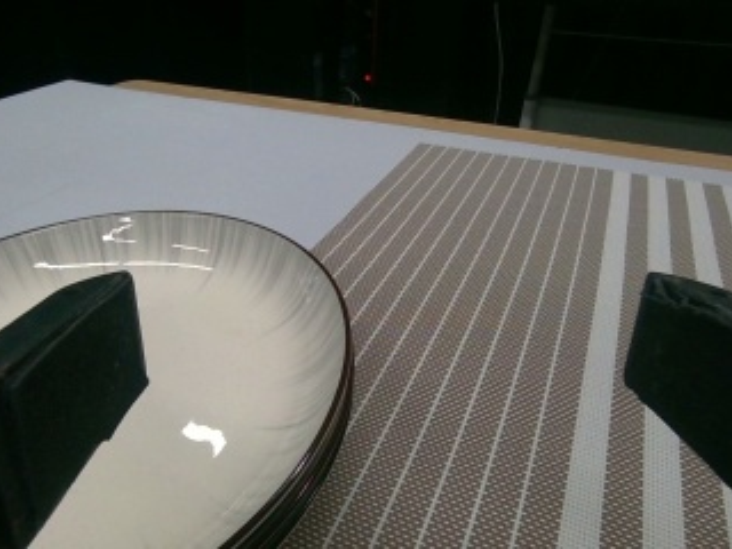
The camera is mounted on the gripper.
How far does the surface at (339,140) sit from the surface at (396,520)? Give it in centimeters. 33.7 cm
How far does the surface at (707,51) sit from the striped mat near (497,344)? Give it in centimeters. 149.4 cm
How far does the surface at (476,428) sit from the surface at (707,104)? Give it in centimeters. 154.9 cm
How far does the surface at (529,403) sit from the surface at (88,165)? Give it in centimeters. 37.6 cm
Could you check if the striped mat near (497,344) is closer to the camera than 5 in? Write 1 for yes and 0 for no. 0
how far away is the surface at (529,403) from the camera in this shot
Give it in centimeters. 19.5 cm
